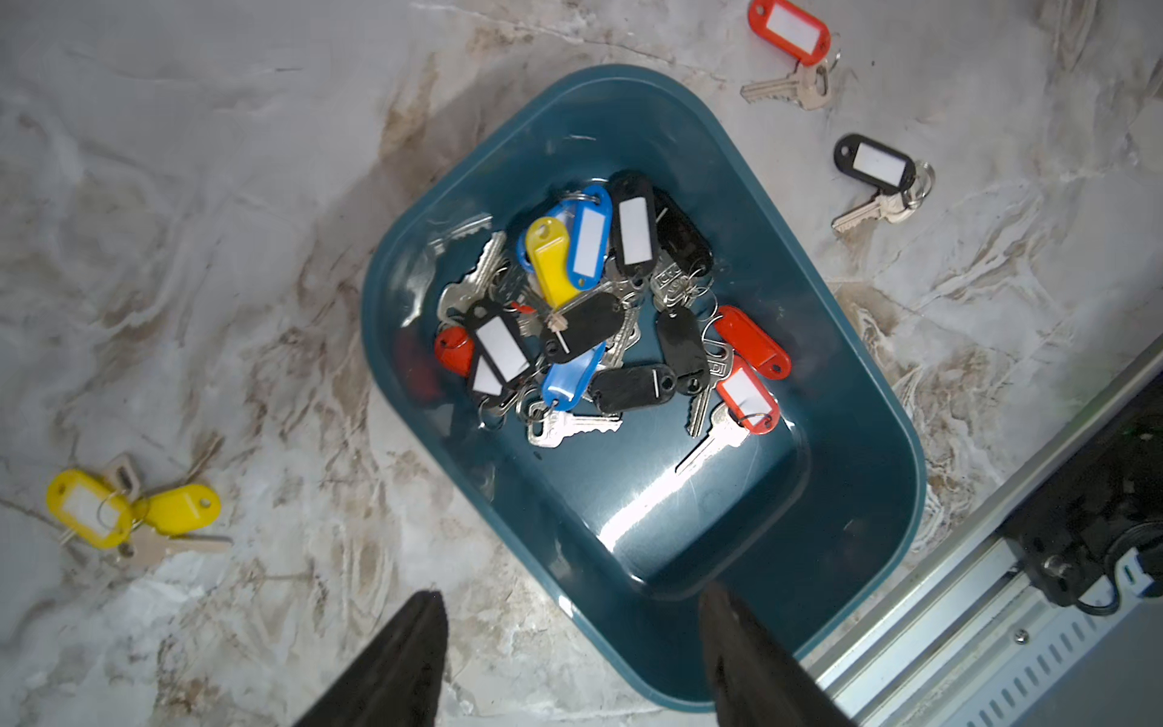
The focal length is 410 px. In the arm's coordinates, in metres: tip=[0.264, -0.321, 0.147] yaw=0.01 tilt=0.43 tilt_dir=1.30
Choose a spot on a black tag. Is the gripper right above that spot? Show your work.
Black tag: pixel (595, 319)
Going straight down, the gripper lands at: (545, 461)
Offset right in the picture ≈ 0.027 m
Offset up in the picture ≈ 0.073 m
Picture right, in the arm's axes = (cos(yaw), sin(yaw)) = (cos(0.01), sin(0.01)) = (1.000, 0.010)
Picture up, in the arm's axes = (-sin(yaw), cos(yaw)) = (-0.010, 1.000)
Move = offset right × picture right + offset up × picture up = 0.027 × (1.000, 0.010) + 0.073 × (-0.010, 1.000) = (0.026, 0.073) m
Goal = tip + move = (0.264, -0.321) + (0.026, 0.073) = (0.290, -0.248) m
Distance to move = √(0.026² + 0.073²) = 0.077 m
Lined up (within 0.02 m)? 0.077 ≥ 0.02, so no
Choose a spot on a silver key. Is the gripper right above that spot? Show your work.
Silver key: pixel (728, 435)
Going straight down, the gripper lands at: (545, 461)
Offset right in the picture ≈ 0.106 m
Offset up in the picture ≈ 0.012 m
Picture right, in the arm's axes = (cos(yaw), sin(yaw)) = (cos(0.01), sin(0.01)) = (1.000, 0.010)
Picture up, in the arm's axes = (-sin(yaw), cos(yaw)) = (-0.010, 1.000)
Move = offset right × picture right + offset up × picture up = 0.106 × (1.000, 0.010) + 0.012 × (-0.010, 1.000) = (0.106, 0.013) m
Goal = tip + move = (0.264, -0.321) + (0.106, 0.013) = (0.370, -0.308) m
Distance to move = √(0.106² + 0.013²) = 0.107 m
Lined up (within 0.02 m)? 0.107 ≥ 0.02, so no
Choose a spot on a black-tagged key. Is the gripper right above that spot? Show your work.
Black-tagged key: pixel (632, 387)
Going straight down, the gripper lands at: (545, 461)
Offset right in the picture ≈ 0.047 m
Offset up in the picture ≈ 0.039 m
Picture right, in the arm's axes = (cos(yaw), sin(yaw)) = (cos(0.01), sin(0.01)) = (1.000, 0.010)
Picture up, in the arm's axes = (-sin(yaw), cos(yaw)) = (-0.010, 1.000)
Move = offset right × picture right + offset up × picture up = 0.047 × (1.000, 0.010) + 0.039 × (-0.010, 1.000) = (0.047, 0.039) m
Goal = tip + move = (0.264, -0.321) + (0.047, 0.039) = (0.311, -0.282) m
Distance to move = √(0.047² + 0.039²) = 0.061 m
Lined up (within 0.02 m)? 0.061 ≥ 0.02, so no
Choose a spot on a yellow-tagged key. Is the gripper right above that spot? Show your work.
Yellow-tagged key: pixel (547, 238)
Going straight down, the gripper lands at: (545, 461)
Offset right in the picture ≈ 0.000 m
Offset up in the picture ≈ 0.109 m
Picture right, in the arm's axes = (cos(yaw), sin(yaw)) = (cos(0.01), sin(0.01)) = (1.000, 0.010)
Picture up, in the arm's axes = (-sin(yaw), cos(yaw)) = (-0.010, 1.000)
Move = offset right × picture right + offset up × picture up = 0.000 × (1.000, 0.010) + 0.109 × (-0.010, 1.000) = (-0.001, 0.109) m
Goal = tip + move = (0.264, -0.321) + (-0.001, 0.109) = (0.263, -0.212) m
Distance to move = √((-0.001)² + 0.109²) = 0.109 m
Lined up (within 0.02 m)? 0.109 ≥ 0.02, so no
